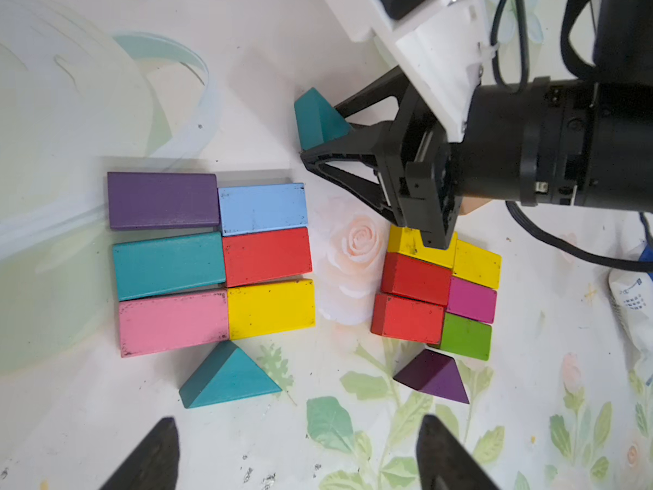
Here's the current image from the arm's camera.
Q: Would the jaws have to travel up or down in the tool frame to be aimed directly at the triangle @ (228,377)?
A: down
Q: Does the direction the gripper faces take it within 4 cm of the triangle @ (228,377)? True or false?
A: false
